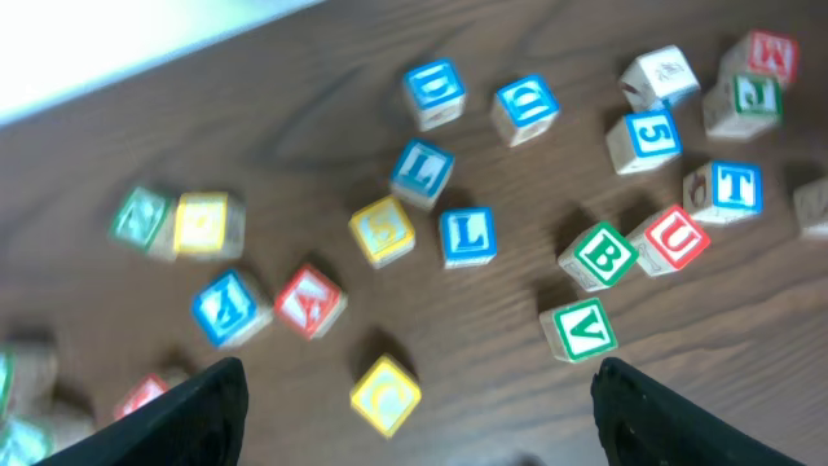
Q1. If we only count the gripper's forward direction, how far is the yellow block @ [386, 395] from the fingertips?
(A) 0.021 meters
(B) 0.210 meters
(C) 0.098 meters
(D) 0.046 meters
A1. C

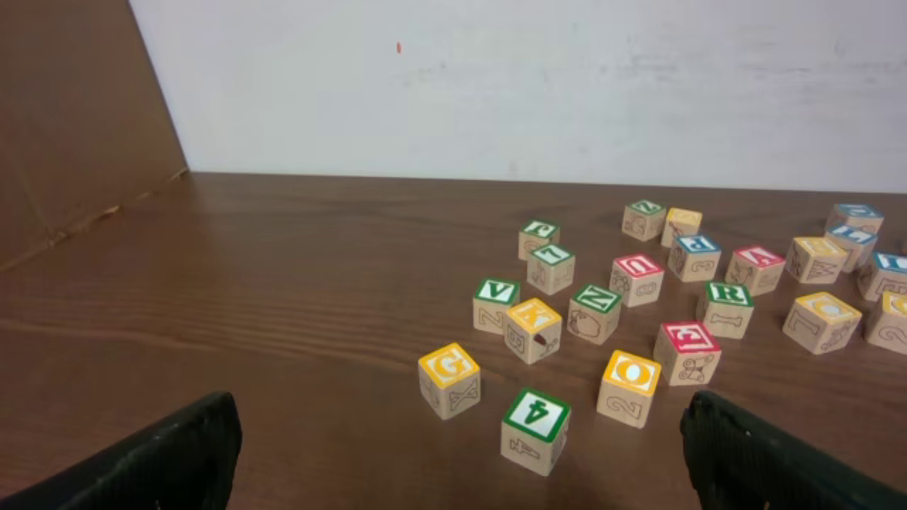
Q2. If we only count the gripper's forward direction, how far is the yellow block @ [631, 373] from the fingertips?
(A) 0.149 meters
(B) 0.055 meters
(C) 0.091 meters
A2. A

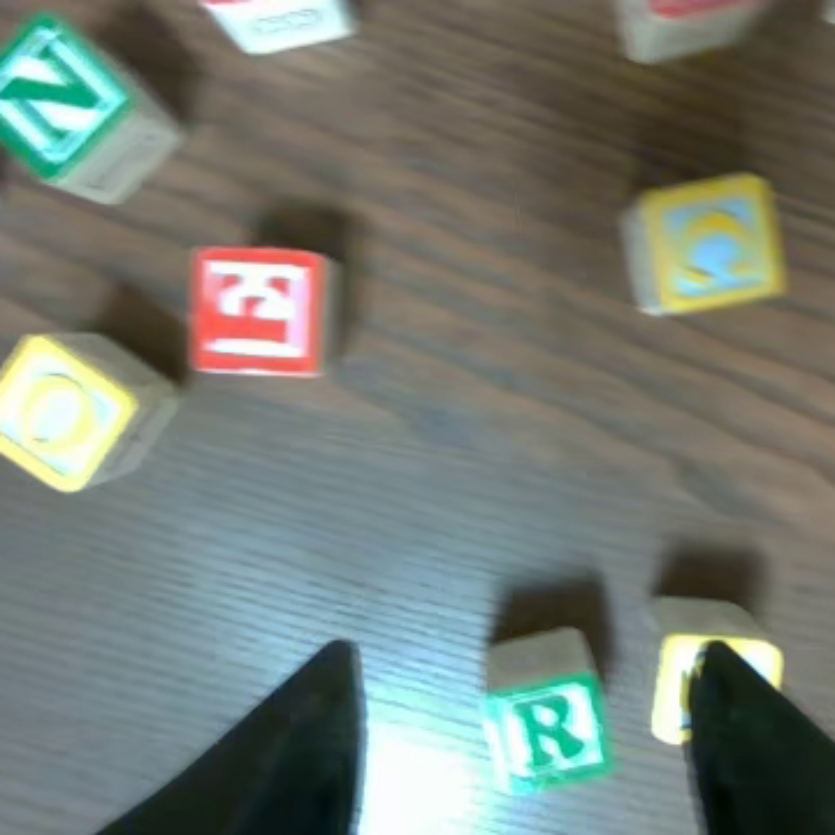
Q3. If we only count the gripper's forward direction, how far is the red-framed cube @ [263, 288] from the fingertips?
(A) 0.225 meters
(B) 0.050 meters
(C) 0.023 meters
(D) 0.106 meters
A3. D

